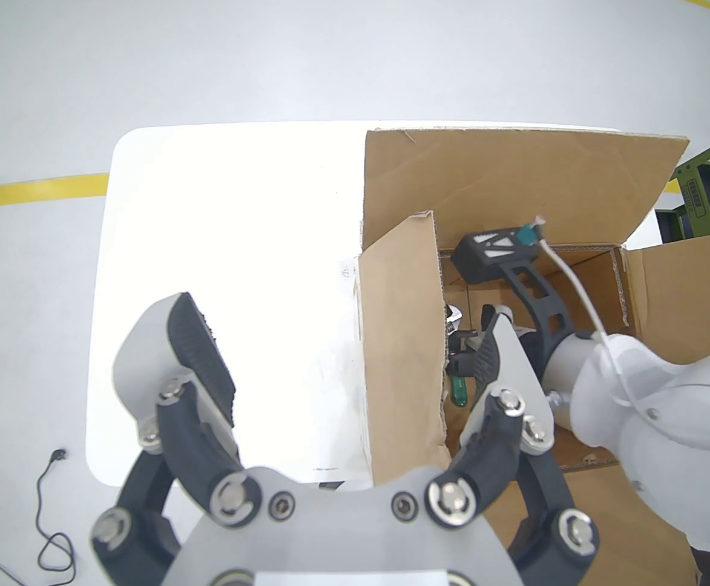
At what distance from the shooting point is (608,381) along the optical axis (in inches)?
7.17

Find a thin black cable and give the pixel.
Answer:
(58,456)

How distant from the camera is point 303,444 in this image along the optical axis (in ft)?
1.376

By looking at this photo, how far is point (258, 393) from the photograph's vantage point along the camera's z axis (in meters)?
0.428

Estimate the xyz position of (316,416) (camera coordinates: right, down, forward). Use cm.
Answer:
(-5.9, 18.7, 42.8)

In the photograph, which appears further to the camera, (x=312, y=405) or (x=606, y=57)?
(x=606, y=57)

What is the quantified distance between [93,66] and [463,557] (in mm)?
902

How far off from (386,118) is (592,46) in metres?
0.550

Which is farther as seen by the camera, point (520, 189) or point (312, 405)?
point (312, 405)

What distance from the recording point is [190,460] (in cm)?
6.8

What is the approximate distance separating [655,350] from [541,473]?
35.9 centimetres

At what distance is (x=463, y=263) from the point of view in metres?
0.277

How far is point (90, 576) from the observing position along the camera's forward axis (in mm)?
355

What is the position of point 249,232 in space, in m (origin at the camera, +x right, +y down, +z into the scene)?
(-0.176, -0.100, 0.475)

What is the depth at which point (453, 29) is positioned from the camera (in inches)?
23.80

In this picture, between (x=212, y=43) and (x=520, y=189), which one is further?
(x=212, y=43)

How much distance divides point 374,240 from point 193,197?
0.364 metres

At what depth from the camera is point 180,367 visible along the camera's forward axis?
0.089 metres
